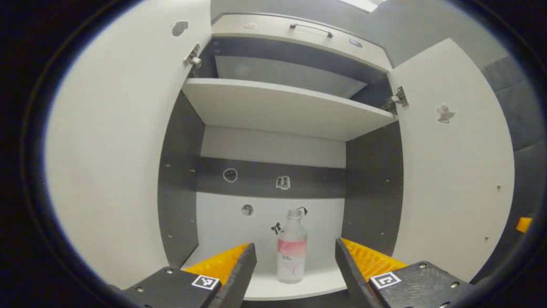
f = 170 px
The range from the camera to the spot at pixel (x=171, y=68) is 19.7 cm.
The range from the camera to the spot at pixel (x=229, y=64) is 43.6 cm.
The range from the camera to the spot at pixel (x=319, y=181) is 51.0 cm.
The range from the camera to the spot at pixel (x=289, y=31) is 32.6 cm.
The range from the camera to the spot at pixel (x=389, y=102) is 34.2 cm.
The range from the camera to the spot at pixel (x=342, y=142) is 54.8 cm.
